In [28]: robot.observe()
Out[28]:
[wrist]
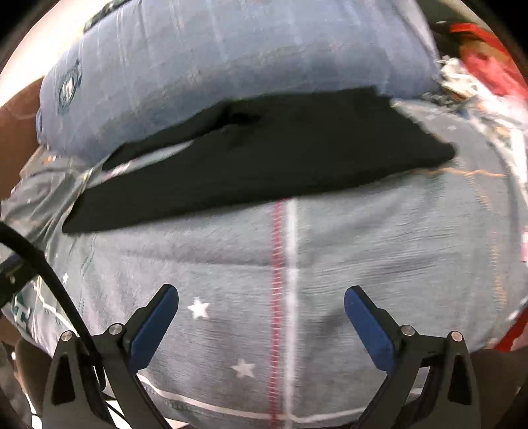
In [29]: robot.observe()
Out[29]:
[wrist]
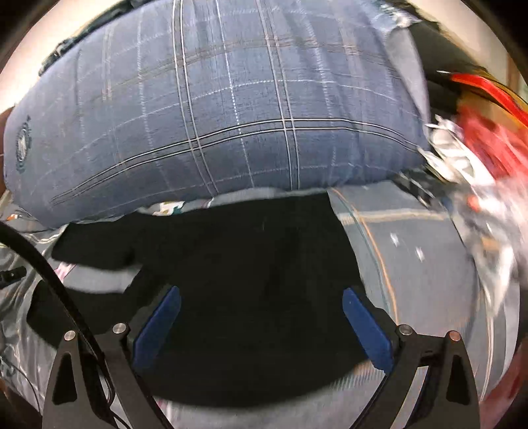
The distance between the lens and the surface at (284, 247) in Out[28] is 17 centimeters.
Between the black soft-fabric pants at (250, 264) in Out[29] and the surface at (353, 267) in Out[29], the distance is 12 centimeters.
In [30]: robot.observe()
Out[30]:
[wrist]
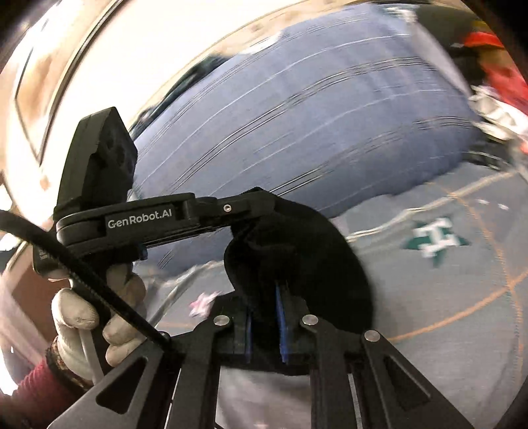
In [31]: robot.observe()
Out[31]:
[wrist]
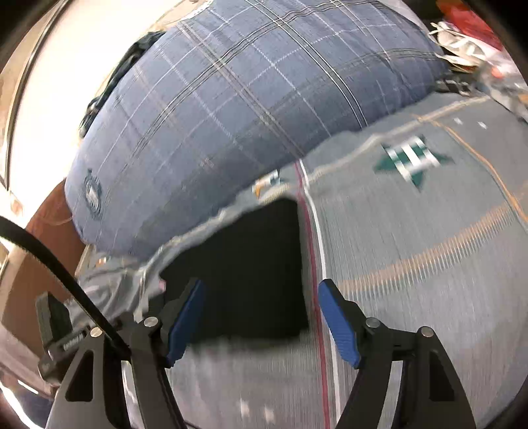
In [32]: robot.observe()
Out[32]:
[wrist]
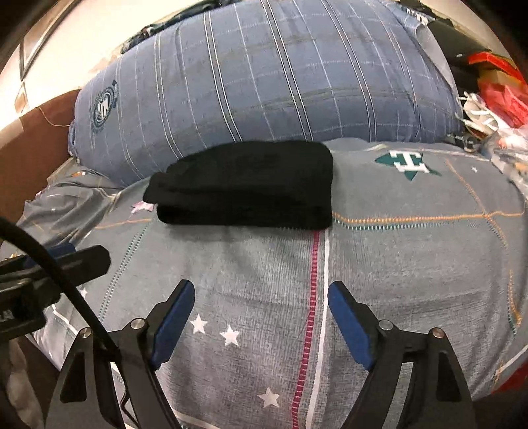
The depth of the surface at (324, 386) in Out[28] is 11 centimeters.
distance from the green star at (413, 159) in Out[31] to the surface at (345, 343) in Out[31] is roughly 23 centimeters
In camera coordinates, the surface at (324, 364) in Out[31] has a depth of 14 centimeters.
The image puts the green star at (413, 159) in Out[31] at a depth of 19 centimeters.
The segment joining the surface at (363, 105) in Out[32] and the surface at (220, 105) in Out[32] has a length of 32 centimeters.
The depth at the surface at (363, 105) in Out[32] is 35 centimeters.
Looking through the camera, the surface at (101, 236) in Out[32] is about 30 centimeters away.
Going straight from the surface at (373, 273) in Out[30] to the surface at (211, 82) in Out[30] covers 53 centimeters.
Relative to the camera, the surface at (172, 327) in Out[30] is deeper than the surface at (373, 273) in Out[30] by 16 centimeters.
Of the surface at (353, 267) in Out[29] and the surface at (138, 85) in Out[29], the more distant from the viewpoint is the surface at (138, 85) in Out[29].
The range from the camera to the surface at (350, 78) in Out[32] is 33 centimeters.
